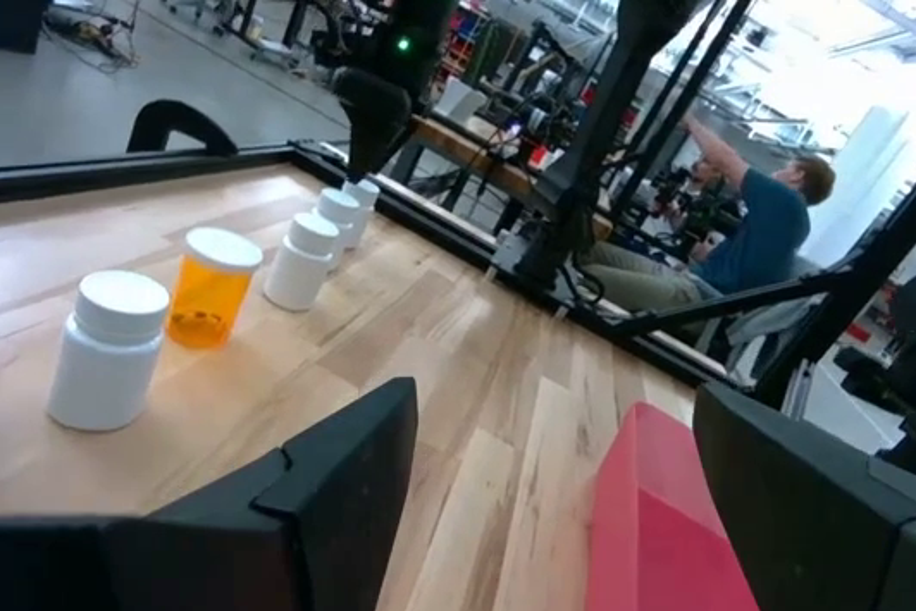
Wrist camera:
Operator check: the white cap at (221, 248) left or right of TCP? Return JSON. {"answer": "left"}
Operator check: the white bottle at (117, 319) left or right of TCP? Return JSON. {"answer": "left"}
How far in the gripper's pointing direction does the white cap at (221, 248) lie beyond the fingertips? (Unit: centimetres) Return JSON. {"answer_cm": 23.5}
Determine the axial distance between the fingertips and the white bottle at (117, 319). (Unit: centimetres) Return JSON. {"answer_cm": 13.2}
